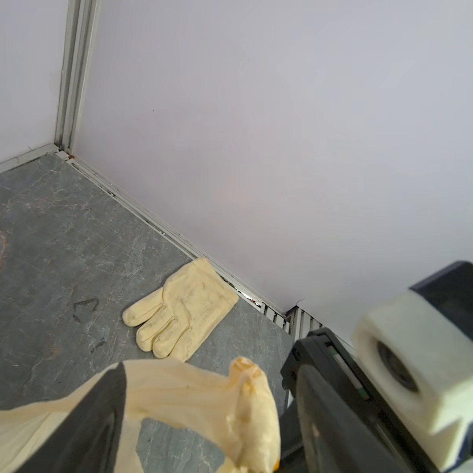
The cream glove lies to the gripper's left.
